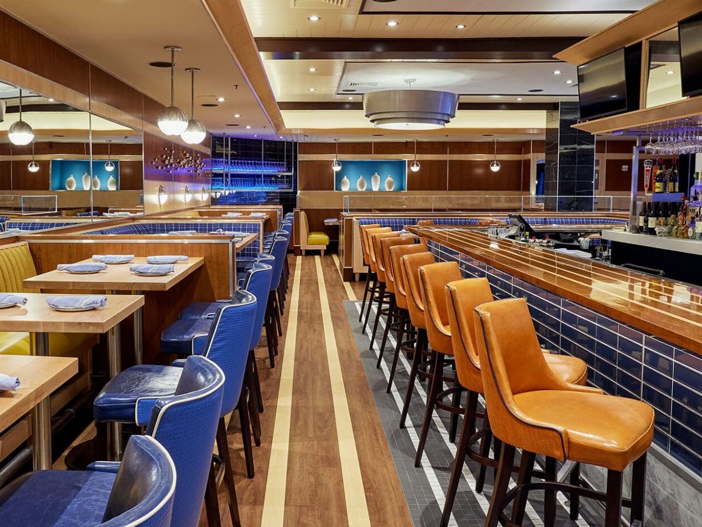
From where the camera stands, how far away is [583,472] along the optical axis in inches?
117

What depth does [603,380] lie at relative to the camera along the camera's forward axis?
282cm

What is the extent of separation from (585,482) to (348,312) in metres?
4.56

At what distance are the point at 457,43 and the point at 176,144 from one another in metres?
5.44

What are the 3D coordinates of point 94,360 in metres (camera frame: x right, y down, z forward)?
(-1.95, 0.74, 4.58)

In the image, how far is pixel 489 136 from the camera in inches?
574

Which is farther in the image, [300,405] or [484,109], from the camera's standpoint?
[484,109]

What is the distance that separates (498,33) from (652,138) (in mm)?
2068

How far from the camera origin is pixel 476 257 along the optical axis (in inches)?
164

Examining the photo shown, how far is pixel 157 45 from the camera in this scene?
553 cm

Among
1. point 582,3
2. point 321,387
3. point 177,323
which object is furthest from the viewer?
point 582,3

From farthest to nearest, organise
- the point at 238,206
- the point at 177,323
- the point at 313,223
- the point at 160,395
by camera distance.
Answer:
the point at 313,223 > the point at 238,206 > the point at 177,323 > the point at 160,395

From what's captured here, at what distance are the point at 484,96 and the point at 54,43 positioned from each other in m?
7.73

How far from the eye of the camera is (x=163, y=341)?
348 centimetres

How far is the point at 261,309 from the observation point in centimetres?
355

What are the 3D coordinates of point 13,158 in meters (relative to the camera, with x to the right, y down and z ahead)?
(-2.72, -0.85, 4.77)

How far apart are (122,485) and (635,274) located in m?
2.97

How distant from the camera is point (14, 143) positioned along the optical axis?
477 cm

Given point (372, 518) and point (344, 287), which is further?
point (344, 287)

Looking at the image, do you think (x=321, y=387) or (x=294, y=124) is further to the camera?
(x=294, y=124)

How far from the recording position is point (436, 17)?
246 inches

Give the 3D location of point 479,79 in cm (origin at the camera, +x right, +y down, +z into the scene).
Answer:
(183, -267, 910)

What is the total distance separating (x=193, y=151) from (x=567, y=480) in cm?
1046
